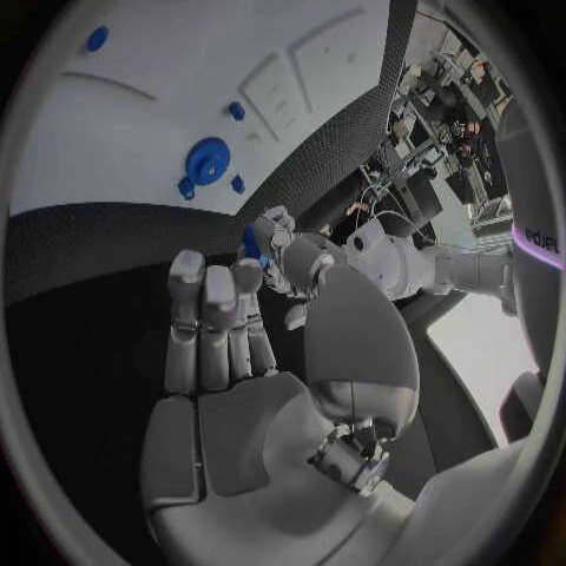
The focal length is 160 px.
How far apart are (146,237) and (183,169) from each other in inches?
4.80

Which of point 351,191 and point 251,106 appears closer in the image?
point 251,106

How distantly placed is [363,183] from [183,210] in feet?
4.310

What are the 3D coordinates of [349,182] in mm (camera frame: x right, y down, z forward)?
(568, -641, 1099)

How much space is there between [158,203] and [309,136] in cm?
27.3

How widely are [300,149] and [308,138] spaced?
25 millimetres

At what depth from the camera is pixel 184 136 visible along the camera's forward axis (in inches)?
4.98

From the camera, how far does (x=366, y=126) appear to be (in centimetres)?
29.6

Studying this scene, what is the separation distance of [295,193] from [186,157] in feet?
1.163

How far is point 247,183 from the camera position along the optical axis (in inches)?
10.88

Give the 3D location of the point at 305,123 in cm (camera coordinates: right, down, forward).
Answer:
(4.6, -21.3, 21.3)

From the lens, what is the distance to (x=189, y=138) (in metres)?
0.133

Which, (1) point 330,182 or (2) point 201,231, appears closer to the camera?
(2) point 201,231

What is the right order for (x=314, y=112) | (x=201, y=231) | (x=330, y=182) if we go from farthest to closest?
(x=330, y=182) → (x=201, y=231) → (x=314, y=112)

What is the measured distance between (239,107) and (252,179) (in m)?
0.148

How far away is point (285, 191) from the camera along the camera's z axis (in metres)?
0.404

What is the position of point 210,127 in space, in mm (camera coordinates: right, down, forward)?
(-77, -141, 139)

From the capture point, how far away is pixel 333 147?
328 mm

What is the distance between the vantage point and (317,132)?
252mm

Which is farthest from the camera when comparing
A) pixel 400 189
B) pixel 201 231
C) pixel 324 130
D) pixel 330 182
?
pixel 400 189

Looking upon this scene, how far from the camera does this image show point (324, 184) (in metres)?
0.514

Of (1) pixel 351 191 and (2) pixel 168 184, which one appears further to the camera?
(1) pixel 351 191

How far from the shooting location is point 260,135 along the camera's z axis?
0.629 ft
